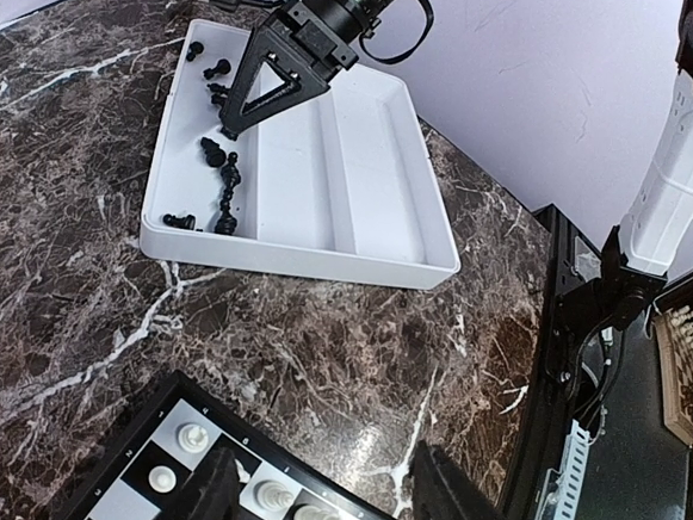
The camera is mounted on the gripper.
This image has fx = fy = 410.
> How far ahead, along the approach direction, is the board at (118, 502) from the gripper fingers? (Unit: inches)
1.9 in
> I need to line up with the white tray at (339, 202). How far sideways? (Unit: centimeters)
1.6 cm to the right
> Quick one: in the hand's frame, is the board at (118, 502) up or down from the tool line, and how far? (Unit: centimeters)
11.9 cm down
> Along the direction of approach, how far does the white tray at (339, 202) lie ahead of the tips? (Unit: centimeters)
28.9 cm
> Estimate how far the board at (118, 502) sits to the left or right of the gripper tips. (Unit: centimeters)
11.6 cm to the left
